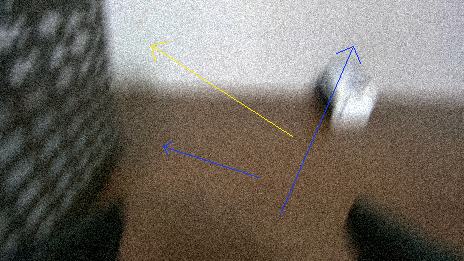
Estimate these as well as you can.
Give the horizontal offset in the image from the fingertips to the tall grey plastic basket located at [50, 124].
left: 5.9 inches
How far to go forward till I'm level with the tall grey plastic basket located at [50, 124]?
4.1 inches
